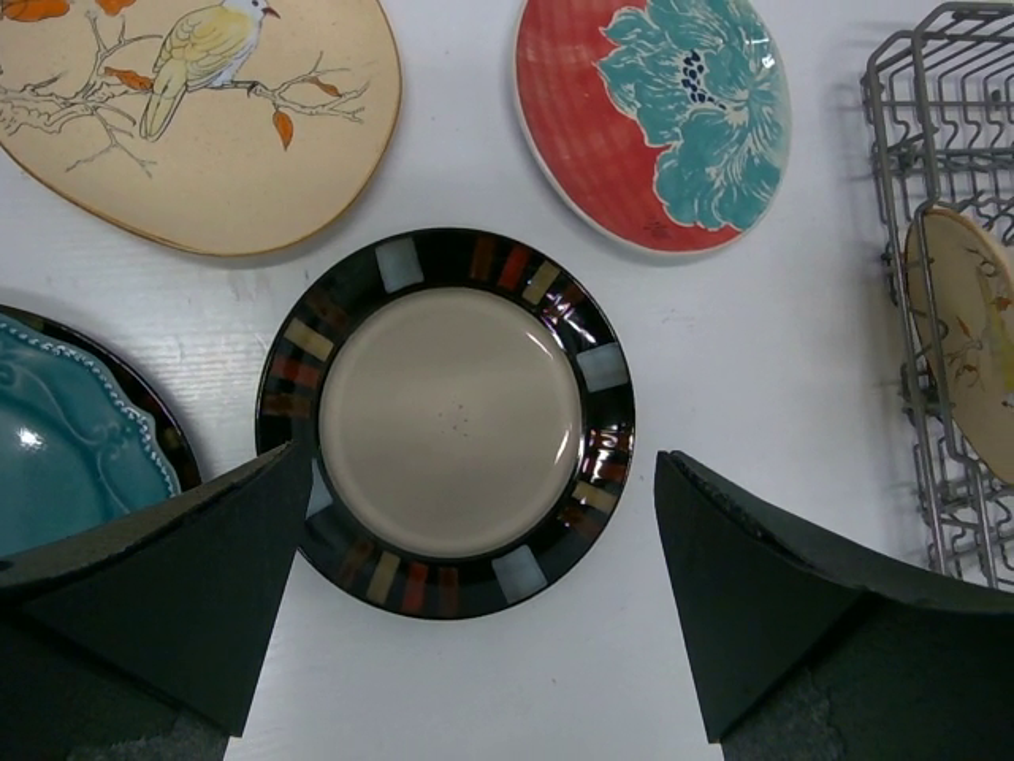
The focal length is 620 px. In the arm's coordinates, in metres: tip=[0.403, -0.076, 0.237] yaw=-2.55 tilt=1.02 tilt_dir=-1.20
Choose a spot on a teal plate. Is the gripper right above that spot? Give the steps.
Teal plate: at (92, 451)
Spot straight below the gripper: (370, 449)
Error right in the picture ~ -0.133 m
Error up in the picture ~ -0.002 m
Picture right, in the arm's axes = (cos(yaw), sin(yaw)) = (cos(-2.55), sin(-2.55)) = (-0.830, -0.558)
Picture up, in the arm's axes = (-sin(yaw), cos(yaw)) = (0.558, -0.830)
Move = error right * picture right + error up * picture up = -0.133 * (-0.830, -0.558) + (-0.002) * (0.558, -0.830) = (0.109, 0.076) m
Target = tip + move = (0.403, -0.076) + (0.109, 0.076) = (0.512, 0.000) m
Length of the move = sqrt(0.109**2 + 0.076**2) = 0.133 m
Lined up (within 0.02 m)? 0.133 >= 0.02, so no
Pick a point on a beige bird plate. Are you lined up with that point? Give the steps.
Beige bird plate: at (216, 127)
Spot straight below the gripper: (370, 449)
Error right in the picture ~ -0.090 m
Error up in the picture ~ 0.173 m
Picture right, in the arm's axes = (cos(yaw), sin(yaw)) = (cos(-2.55), sin(-2.55)) = (-0.830, -0.558)
Picture up, in the arm's axes = (-sin(yaw), cos(yaw)) = (0.558, -0.830)
Move = error right * picture right + error up * picture up = -0.090 * (-0.830, -0.558) + 0.173 * (0.558, -0.830) = (0.171, -0.093) m
Target = tip + move = (0.403, -0.076) + (0.171, -0.093) = (0.574, -0.169) m
Length of the move = sqrt(0.171**2 + (-0.093)**2) = 0.195 m
Lined up (within 0.02 m)? 0.195 >= 0.02, so no
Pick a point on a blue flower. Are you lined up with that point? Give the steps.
Blue flower: at (691, 70)
Spot straight below the gripper: (370, 449)
Error right in the picture ~ 0.215 m
Error up in the picture ~ 0.269 m
Picture right, in the arm's axes = (cos(yaw), sin(yaw)) = (cos(-2.55), sin(-2.55)) = (-0.830, -0.558)
Picture up, in the arm's axes = (-sin(yaw), cos(yaw)) = (0.558, -0.830)
Move = error right * picture right + error up * picture up = 0.215 * (-0.830, -0.558) + 0.269 * (0.558, -0.830) = (-0.028, -0.343) m
Target = tip + move = (0.403, -0.076) + (-0.028, -0.343) = (0.375, -0.419) m
Length of the move = sqrt((-0.028)**2 + (-0.343)**2) = 0.344 m
Lined up (within 0.02 m)? 0.344 >= 0.02, so no
